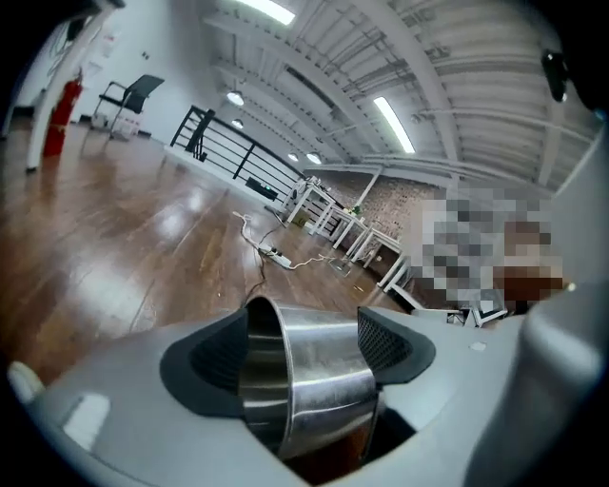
[request] What is the distance between the camera and the spot at (203,306)? Use metres. Roughly is fine. Format: JSON
[reply] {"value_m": 0.30}
[request] What distance separates the spot at (191,273) from the spot at (229,233)? Use metres. Roughly is fine. Format: JSON
[reply] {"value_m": 0.42}
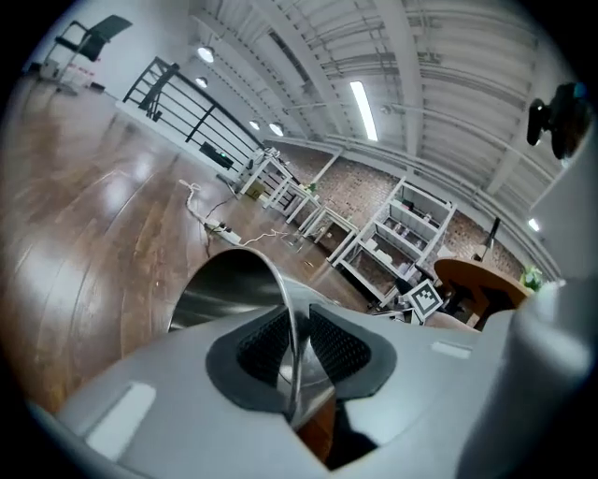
[request] What is the distance between the camera and the spot at (210,166)? Use metres. Roughly is fine. Format: JSON
[reply] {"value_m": 2.24}
[request] What distance separates the spot at (426,229) from the spot at (334,146)? Use metres. Roughly is fine. Format: JSON
[reply] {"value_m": 3.43}
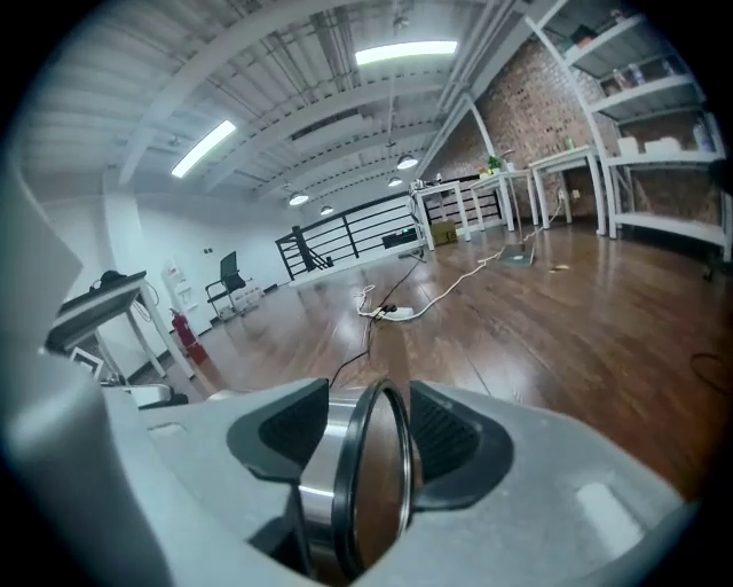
[request] What is the distance between the camera and the spot at (488,257)? Use metres. Roughly is fine. Format: JSON
[reply] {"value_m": 1.14}
[request] What distance separates the spot at (331,349) from the spot at (488,257)? Use metres. Roughly is fine. Format: JSON
[reply] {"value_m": 1.26}
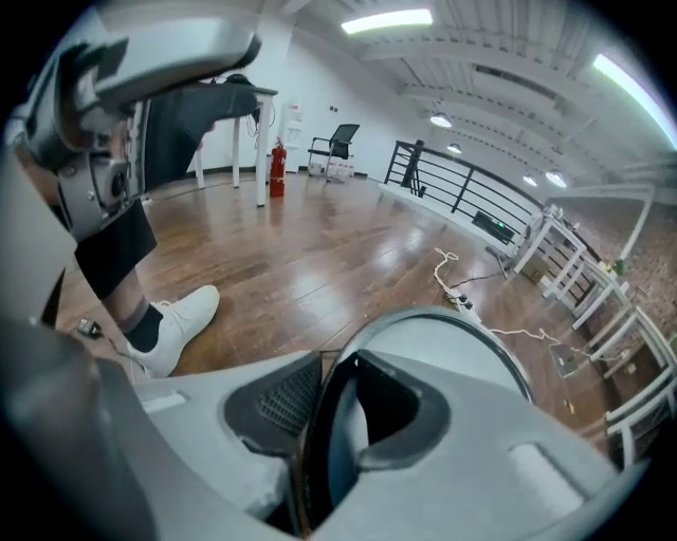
[request] What is the distance between the camera and the spot at (328,221)? Use metres. Roughly is fine. Format: JSON
[reply] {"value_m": 1.02}
[request] What distance separates the spot at (399,263) from the spot at (417,231)? Use metres. Roughly is fine. Format: JSON
[reply] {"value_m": 0.66}
